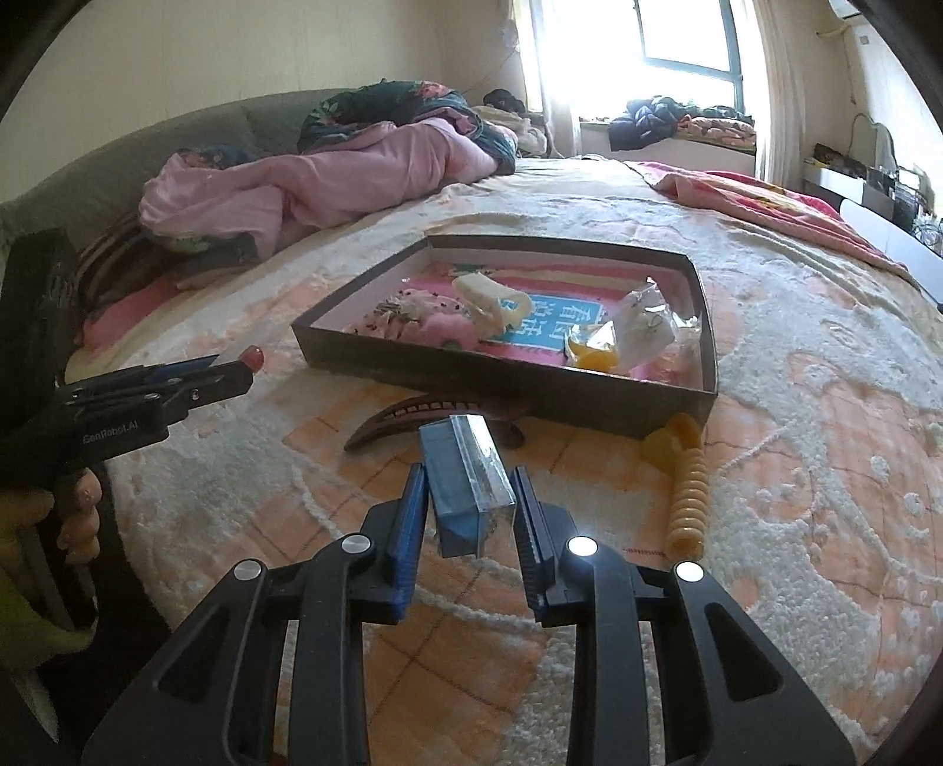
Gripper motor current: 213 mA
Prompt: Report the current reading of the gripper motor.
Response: The gripper motor current is 213 mA.

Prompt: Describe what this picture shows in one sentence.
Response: A black gripper holds a small blue box in clear wrapping above a bed, with an open tray of assorted small items just beyond it.

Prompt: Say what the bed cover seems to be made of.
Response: It seems to be made of soft, fluffy fabric.

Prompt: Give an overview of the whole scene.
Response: The view is of a bedroom, looking across a bed with a fluffy, orange-and-white patterned cover. A gripper holds a small blue item in front of a shallow open box containing several small objects, while a second, hand-held gripper is at the left. Rumpled bedding lies against the headboard, and a bright window with curtains is in the background.

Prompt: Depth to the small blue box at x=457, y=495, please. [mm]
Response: 102 millimeters

